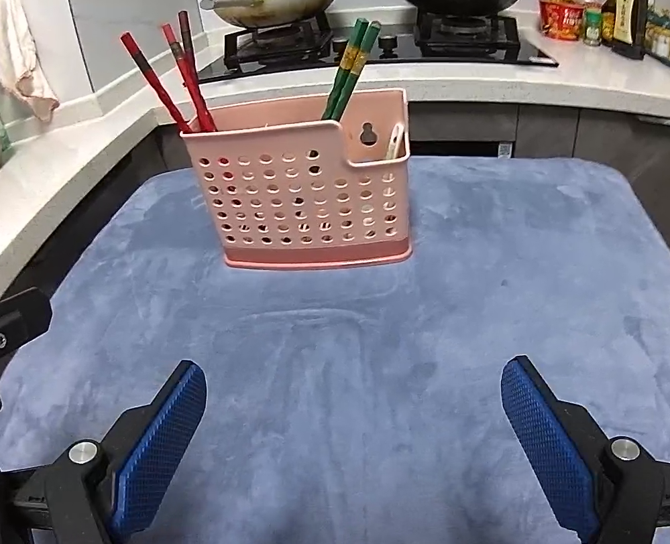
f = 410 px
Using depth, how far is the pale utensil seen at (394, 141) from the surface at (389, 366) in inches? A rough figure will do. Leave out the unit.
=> 8
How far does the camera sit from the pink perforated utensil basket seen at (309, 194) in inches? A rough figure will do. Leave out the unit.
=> 13
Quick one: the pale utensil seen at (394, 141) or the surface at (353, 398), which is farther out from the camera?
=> pale utensil seen at (394, 141)
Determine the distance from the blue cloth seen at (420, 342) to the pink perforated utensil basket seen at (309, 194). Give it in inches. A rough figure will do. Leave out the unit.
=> 6
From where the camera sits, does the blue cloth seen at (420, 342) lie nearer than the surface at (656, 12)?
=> yes
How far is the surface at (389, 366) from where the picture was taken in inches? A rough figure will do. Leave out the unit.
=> 12
